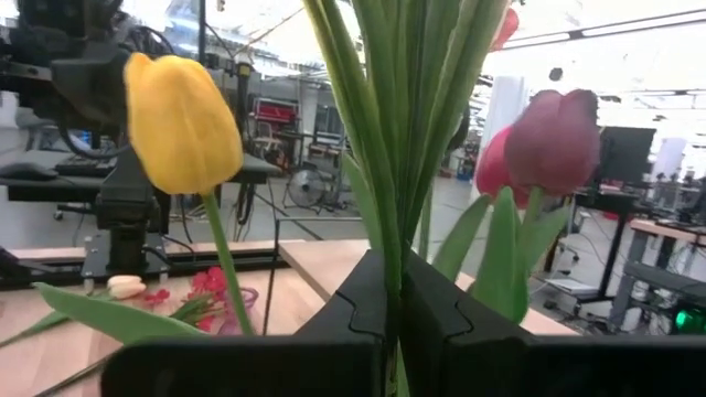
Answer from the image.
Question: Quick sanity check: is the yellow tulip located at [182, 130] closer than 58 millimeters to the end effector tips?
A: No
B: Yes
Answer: A

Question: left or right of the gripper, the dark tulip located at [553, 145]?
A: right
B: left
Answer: A

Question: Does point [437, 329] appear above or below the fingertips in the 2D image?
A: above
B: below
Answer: B

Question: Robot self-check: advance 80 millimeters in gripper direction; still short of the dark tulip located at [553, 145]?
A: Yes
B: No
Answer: B

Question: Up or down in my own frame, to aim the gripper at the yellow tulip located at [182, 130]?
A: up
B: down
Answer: A

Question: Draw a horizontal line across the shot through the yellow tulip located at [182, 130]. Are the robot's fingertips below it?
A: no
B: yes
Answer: B

